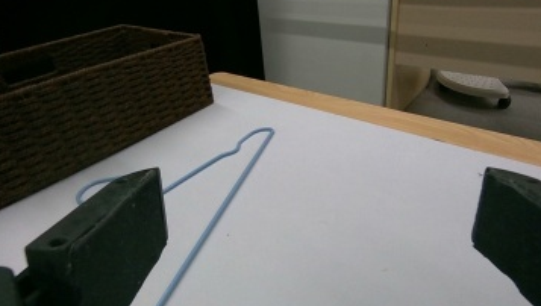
The spot at (308, 50) sits 160 cm from the camera.
Seen from the camera, the spot at (134, 249) lies at a depth of 8 cm.
The spot at (134, 249) and the spot at (215, 106) sit about 53 cm from each other.
The spot at (353, 126) has a depth from the camera of 47 cm.
Going straight from the spot at (64, 173) to the spot at (308, 50) covers 135 cm.
The camera's distance to the spot at (299, 67) comes out to 168 cm.
The camera's distance to the spot at (215, 106) comes out to 59 cm.
The actual distance between the spot at (422, 61) and the spot at (299, 67) is close to 59 cm.
